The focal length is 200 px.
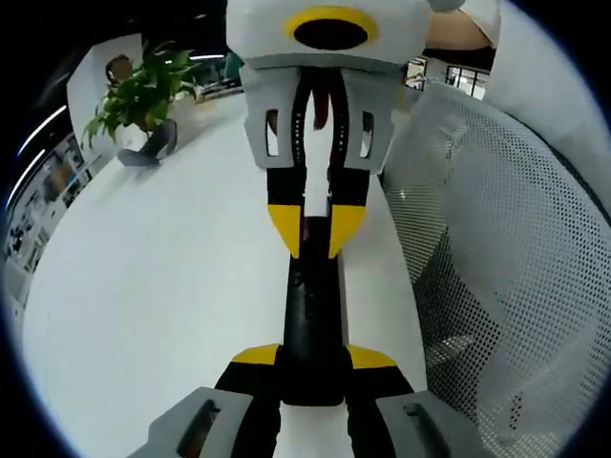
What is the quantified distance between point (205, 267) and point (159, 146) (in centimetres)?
44.1

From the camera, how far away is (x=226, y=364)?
11.4 centimetres

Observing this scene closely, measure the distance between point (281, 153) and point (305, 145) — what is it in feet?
0.806

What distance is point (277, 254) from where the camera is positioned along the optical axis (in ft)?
0.575

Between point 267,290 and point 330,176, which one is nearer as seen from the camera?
point 330,176

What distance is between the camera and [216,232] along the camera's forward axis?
0.193 metres

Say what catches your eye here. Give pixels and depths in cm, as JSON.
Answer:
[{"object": "slim black plastic remote control", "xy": [313, 315], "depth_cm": 13.1}]

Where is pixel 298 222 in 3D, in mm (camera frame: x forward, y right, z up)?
(131, -12, 15)

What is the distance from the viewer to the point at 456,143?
0.159 m

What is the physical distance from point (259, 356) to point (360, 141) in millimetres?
128

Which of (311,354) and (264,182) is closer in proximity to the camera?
(311,354)

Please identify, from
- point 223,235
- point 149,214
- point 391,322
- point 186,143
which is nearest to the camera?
point 391,322

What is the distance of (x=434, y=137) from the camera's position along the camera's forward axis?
0.185 m

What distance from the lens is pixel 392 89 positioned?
79 mm

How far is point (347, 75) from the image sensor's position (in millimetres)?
77

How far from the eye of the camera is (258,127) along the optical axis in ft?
0.314

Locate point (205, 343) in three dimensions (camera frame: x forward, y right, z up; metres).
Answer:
(0.123, -0.083, -0.073)

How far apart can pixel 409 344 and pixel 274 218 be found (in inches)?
5.13
